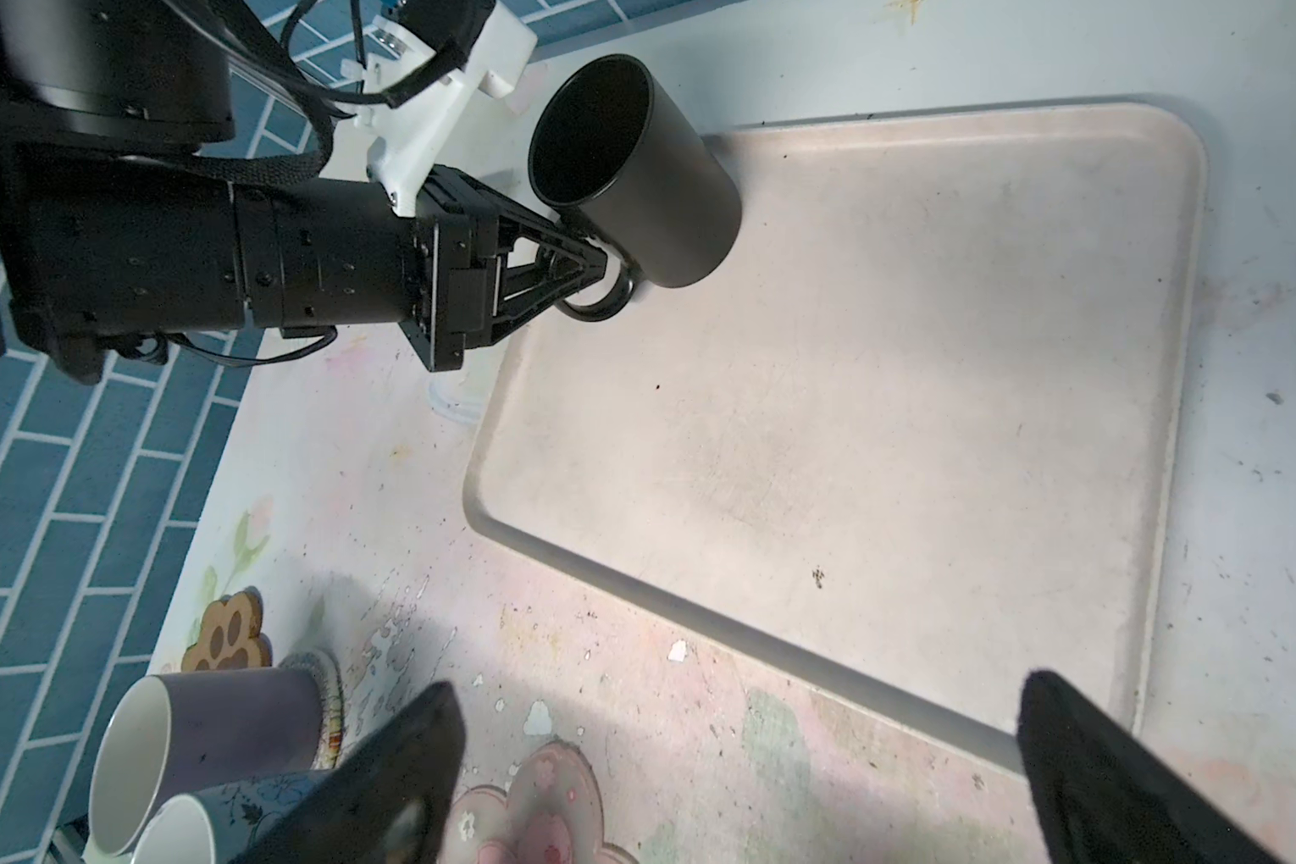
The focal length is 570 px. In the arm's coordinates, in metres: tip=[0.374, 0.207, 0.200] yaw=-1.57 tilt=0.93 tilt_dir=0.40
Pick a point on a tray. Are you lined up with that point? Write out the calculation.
Tray: at (874, 420)
Going straight down, the gripper lands at: (925, 646)
Error right in the image ≈ -0.012 m
Error up in the image ≈ 0.095 m
Image right, in the arm's axes = (cos(yaw), sin(yaw)) = (cos(-1.57), sin(-1.57)) = (0.001, -1.000)
Image up, in the arm's axes = (-sin(yaw), cos(yaw)) = (1.000, 0.001)
Move = error right × image right + error up × image up = -0.012 × (0.001, -1.000) + 0.095 × (1.000, 0.001) = (0.095, 0.012) m
Goal = tip + move = (0.374, 0.207) + (0.095, 0.012) = (0.469, 0.219) m
Distance to move = √(0.095² + 0.012²) = 0.096 m
Lined up (within 0.02 m)? 0.096 ≥ 0.02, so no
